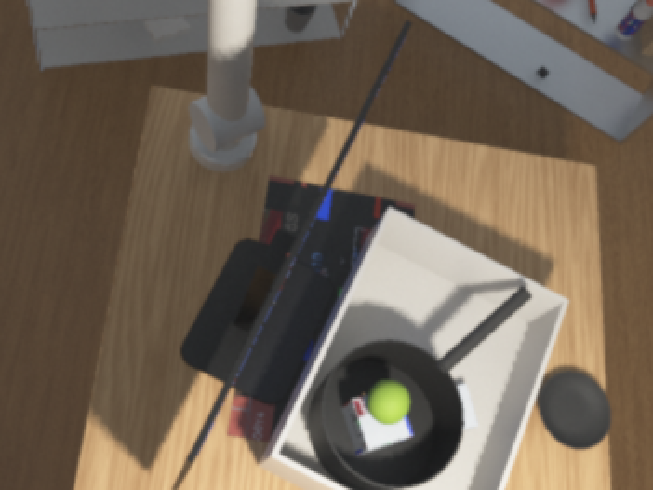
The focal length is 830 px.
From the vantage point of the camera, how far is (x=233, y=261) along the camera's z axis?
1.266m

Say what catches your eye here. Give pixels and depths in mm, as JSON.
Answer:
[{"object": "bowl", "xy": [575, 410], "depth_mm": 1308}, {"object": "box", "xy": [371, 429], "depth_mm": 1155}, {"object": "monitor", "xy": [287, 317], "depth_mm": 1253}]

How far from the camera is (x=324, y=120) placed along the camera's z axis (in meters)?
1.401

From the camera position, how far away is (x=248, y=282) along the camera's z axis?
4.132ft

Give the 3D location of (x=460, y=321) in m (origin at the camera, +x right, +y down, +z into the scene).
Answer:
(0.211, 0.120, 1.319)

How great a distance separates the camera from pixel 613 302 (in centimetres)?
216.9

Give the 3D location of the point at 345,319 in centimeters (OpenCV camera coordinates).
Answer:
(2.8, 11.4, 127.9)

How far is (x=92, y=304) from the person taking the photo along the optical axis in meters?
1.881

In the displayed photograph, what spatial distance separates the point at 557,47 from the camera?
2.415m

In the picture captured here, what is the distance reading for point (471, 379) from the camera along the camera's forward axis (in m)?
1.289

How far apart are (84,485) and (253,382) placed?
0.269 m

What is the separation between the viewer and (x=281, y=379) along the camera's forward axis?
3.998 ft
